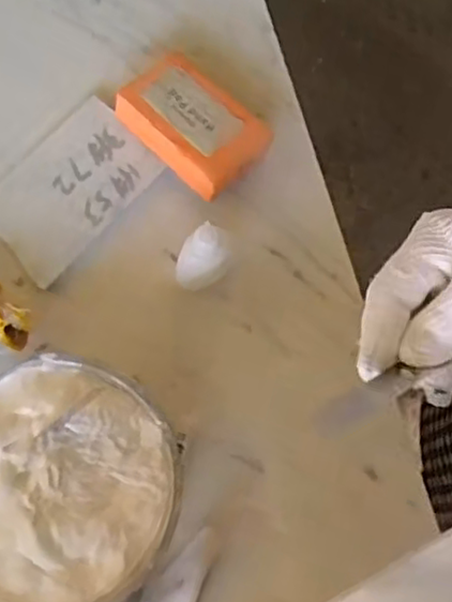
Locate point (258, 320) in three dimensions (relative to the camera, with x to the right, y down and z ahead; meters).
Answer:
(0.022, 0.013, 0.491)

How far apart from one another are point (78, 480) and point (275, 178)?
9.44 inches

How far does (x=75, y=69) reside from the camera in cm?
52.1

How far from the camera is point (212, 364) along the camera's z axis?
484mm

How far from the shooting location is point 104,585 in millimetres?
410

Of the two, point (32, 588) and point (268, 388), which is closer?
point (32, 588)

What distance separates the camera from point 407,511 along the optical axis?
0.463 m

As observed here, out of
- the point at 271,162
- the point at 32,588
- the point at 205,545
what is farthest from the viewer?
the point at 271,162

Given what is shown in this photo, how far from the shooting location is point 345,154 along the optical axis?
1347mm

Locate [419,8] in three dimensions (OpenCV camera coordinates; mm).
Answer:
(380, -575, 1408)

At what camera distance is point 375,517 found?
0.462 metres

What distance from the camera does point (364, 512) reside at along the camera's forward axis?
0.463 metres

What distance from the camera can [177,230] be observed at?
49.9cm

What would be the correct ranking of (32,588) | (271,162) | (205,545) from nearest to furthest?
(32,588) → (205,545) → (271,162)

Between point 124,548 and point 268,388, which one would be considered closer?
point 124,548

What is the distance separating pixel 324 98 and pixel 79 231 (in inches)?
38.77

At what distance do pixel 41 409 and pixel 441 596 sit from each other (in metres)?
0.245

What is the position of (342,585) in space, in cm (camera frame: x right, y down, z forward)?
(7.1, 17.4, 44.9)

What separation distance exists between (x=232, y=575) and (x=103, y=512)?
3.69 inches

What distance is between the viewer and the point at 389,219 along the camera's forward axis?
4.285ft

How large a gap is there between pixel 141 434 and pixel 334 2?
118.7cm

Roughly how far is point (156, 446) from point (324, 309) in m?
0.149
